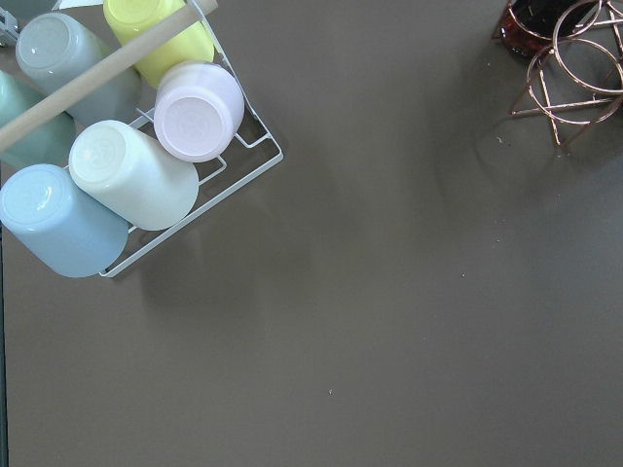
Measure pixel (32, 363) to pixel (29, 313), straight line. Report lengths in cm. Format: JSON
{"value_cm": 5.1}
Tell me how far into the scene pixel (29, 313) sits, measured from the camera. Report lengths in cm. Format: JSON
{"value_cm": 47.3}
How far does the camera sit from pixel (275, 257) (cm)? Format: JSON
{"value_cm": 46.1}
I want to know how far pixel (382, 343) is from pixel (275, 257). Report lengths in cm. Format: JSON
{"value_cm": 13.5}
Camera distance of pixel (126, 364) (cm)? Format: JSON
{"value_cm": 45.4}
